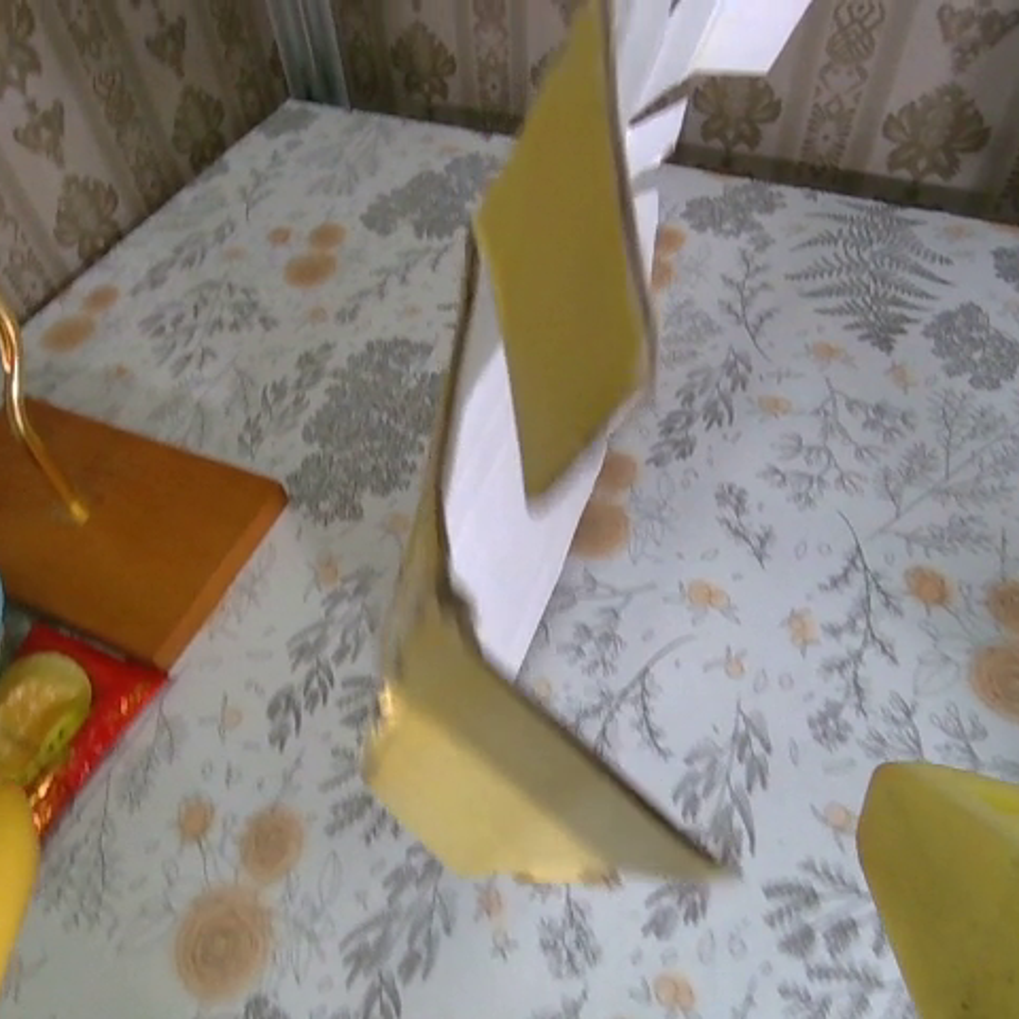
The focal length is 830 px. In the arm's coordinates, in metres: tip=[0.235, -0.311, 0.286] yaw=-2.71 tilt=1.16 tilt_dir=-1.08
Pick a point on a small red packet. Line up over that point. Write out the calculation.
Small red packet: at (122, 684)
Where the gripper would land: below the image
Error right in the image ~ -0.185 m
Error up in the image ~ 0.161 m
Image right, in the arm's axes = (cos(yaw), sin(yaw)) = (cos(-2.71), sin(-2.71)) = (-0.908, -0.418)
Image up, in the arm's axes = (-sin(yaw), cos(yaw)) = (0.418, -0.908)
Move = error right * image right + error up * image up = -0.185 * (-0.908, -0.418) + 0.161 * (0.418, -0.908) = (0.235, -0.069) m
Target = tip + move = (0.235, -0.311) + (0.235, -0.069) = (0.470, -0.380) m
Length of the move = sqrt(0.235**2 + (-0.069)**2) = 0.245 m
Lined up before the move (within 0.02 m)? 0.245 >= 0.02, so no
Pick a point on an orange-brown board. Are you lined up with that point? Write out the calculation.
Orange-brown board: at (136, 574)
Where the gripper would land: below the image
Error right in the image ~ -0.190 m
Error up in the image ~ 0.223 m
Image right, in the arm's axes = (cos(yaw), sin(yaw)) = (cos(-2.71), sin(-2.71)) = (-0.908, -0.418)
Image up, in the arm's axes = (-sin(yaw), cos(yaw)) = (0.418, -0.908)
Move = error right * image right + error up * image up = -0.190 * (-0.908, -0.418) + 0.223 * (0.418, -0.908) = (0.266, -0.123) m
Target = tip + move = (0.235, -0.311) + (0.266, -0.123) = (0.501, -0.434) m
Length of the move = sqrt(0.266**2 + (-0.123)**2) = 0.293 m
Lined up (within 0.02 m)? 0.293 >= 0.02, so no
